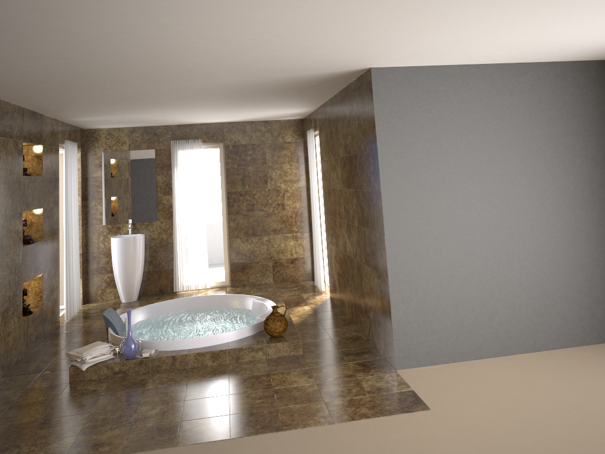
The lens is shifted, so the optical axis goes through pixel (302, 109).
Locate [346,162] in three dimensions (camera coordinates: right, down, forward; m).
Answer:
(0.47, 0.57, 5.47)

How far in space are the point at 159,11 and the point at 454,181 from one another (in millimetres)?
2938

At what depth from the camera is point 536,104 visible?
4635 mm

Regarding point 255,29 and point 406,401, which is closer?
point 255,29

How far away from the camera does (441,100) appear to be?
4501 mm

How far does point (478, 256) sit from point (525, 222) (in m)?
0.53

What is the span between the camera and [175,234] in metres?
7.62

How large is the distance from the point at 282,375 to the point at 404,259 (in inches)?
54.3

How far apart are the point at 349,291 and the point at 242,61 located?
308cm

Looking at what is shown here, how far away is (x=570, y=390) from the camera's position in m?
3.58

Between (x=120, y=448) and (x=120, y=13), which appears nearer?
(x=120, y=13)

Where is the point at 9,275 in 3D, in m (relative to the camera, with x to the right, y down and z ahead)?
(-2.76, 1.56, 4.82)

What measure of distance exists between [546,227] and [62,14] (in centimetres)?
415

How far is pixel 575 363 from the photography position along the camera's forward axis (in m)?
4.03

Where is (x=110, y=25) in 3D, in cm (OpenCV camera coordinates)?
(-106, -46, 282)

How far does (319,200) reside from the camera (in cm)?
785

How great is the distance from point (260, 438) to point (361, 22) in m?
2.66

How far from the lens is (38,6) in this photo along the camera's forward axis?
246cm

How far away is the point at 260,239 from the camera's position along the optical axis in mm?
7835

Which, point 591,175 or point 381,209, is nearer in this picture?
point 381,209

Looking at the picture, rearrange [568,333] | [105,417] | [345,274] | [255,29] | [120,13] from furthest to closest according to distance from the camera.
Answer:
[345,274] > [568,333] > [105,417] > [255,29] > [120,13]

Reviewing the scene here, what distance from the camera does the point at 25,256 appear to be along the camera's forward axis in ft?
17.1

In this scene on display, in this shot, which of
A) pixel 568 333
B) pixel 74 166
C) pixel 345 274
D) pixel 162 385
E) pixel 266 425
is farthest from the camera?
pixel 74 166
